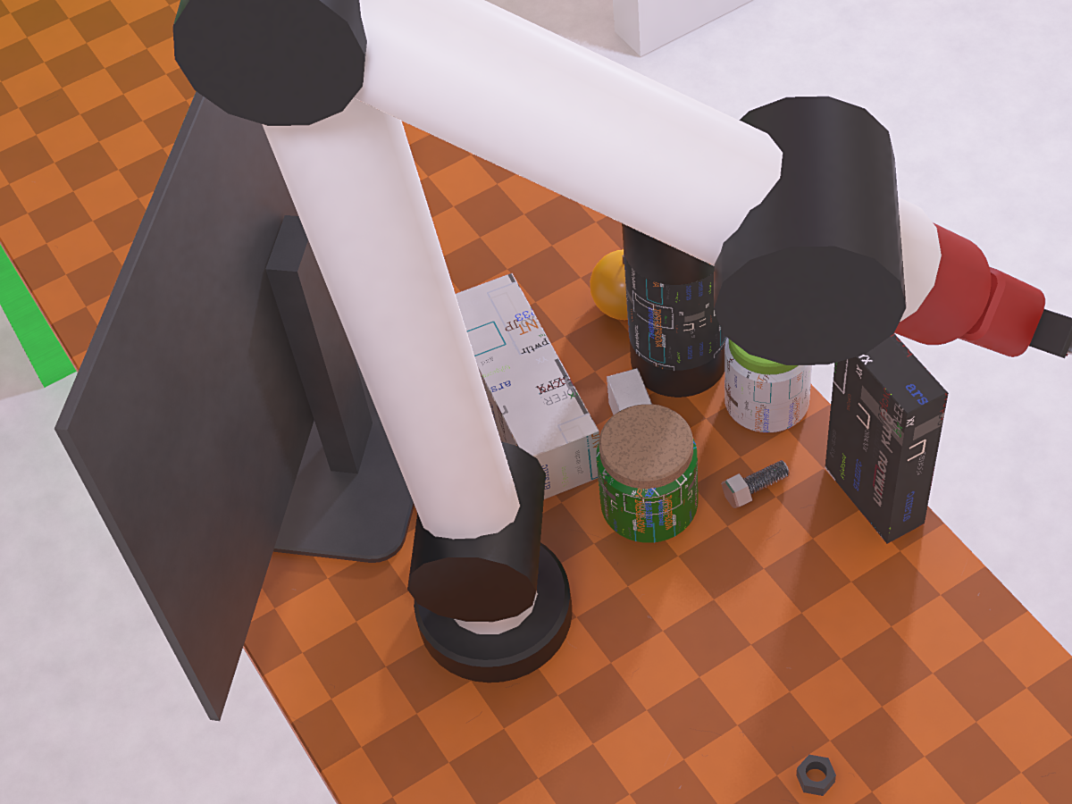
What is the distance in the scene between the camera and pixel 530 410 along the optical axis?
1440 mm

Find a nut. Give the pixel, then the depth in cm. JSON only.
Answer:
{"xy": [818, 765], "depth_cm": 129.4}

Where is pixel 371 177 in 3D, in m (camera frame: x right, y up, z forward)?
(-0.092, 0.125, 0.949)

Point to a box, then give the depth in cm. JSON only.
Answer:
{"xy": [529, 384], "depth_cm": 145.7}

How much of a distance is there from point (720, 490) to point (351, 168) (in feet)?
2.021

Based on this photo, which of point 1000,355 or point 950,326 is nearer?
point 950,326

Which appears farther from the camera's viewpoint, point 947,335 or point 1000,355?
point 1000,355

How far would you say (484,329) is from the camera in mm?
1497

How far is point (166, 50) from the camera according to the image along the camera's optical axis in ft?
6.095

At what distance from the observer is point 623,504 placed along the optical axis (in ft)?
4.554

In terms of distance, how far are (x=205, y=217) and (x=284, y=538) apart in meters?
0.388

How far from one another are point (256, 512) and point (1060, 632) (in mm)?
1409

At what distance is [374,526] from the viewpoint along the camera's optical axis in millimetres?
1454

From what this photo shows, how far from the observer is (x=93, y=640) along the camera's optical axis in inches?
96.90

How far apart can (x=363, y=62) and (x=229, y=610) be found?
55.3cm

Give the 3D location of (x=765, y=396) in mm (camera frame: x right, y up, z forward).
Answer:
(194, 5, 1441)

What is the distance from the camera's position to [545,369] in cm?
146.5

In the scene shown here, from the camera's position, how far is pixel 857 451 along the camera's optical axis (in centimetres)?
138.2

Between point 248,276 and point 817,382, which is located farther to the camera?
point 817,382
